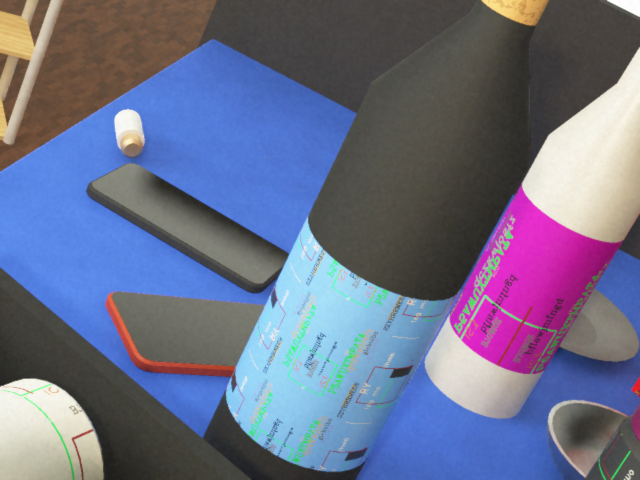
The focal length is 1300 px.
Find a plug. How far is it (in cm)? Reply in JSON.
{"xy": [129, 133], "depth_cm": 99.9}
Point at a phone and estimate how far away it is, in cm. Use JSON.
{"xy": [190, 226], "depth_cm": 93.4}
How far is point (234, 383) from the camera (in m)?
0.707
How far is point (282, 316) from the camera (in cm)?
67.2
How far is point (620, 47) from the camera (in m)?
1.206
